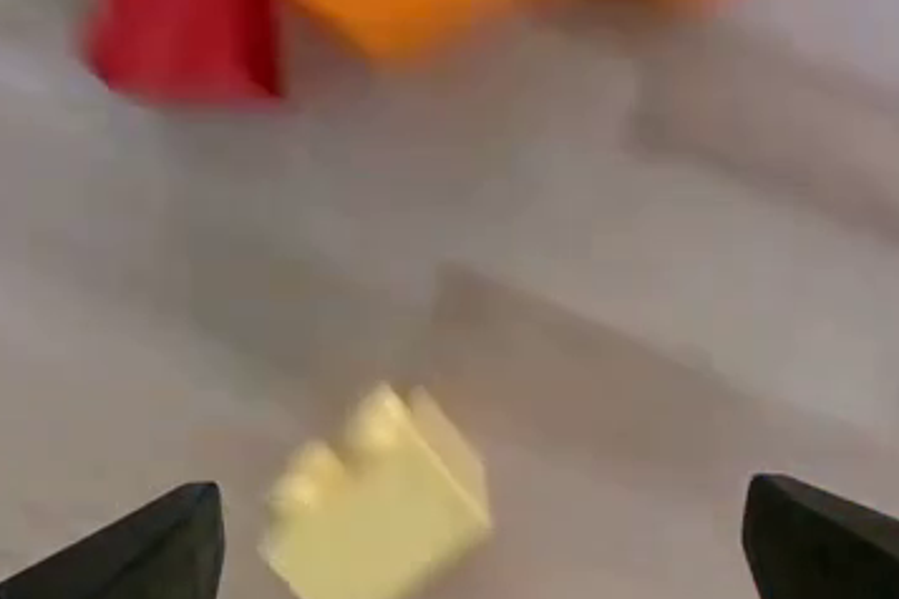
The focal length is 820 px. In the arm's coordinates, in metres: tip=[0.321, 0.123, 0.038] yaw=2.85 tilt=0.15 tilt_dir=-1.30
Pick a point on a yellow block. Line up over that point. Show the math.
Yellow block: pixel (384, 514)
Spot straight below the gripper: (504, 425)
Gap right in the picture ≈ -0.018 m
Gap up in the picture ≈ -0.005 m
Picture right, in the arm's axes = (cos(yaw), sin(yaw)) = (cos(2.85), sin(2.85)) = (-0.958, 0.287)
Picture up, in the arm's axes = (-sin(yaw), cos(yaw)) = (-0.287, -0.958)
Move = gap right × picture right + gap up × picture up = -0.018 × (-0.958, 0.287) + (-0.005) × (-0.287, -0.958) = (0.019, 0.000) m
Target = tip + move = (0.321, 0.123) + (0.019, 0.000) = (0.340, 0.123) m
Distance to move = √(0.019² + 0.000²) = 0.019 m
Lined up already (within 0.02 m)? 0.019 < 0.02, so yes
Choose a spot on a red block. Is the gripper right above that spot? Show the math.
Red block: pixel (182, 33)
Spot straight below the gripper: (504, 425)
Gap right in the picture ≈ -0.045 m
Gap up in the picture ≈ 0.064 m
Picture right, in the arm's axes = (cos(yaw), sin(yaw)) = (cos(2.85), sin(2.85)) = (-0.958, 0.287)
Picture up, in the arm's axes = (-sin(yaw), cos(yaw)) = (-0.287, -0.958)
Move = gap right × picture right + gap up × picture up = -0.045 × (-0.958, 0.287) + 0.064 × (-0.287, -0.958) = (0.025, -0.074) m
Target = tip + move = (0.321, 0.123) + (0.025, -0.074) = (0.346, 0.049) m
Distance to move = √(0.025² + (-0.074)²) = 0.078 m
Lined up (within 0.02 m)? 0.078 ≥ 0.02, so no
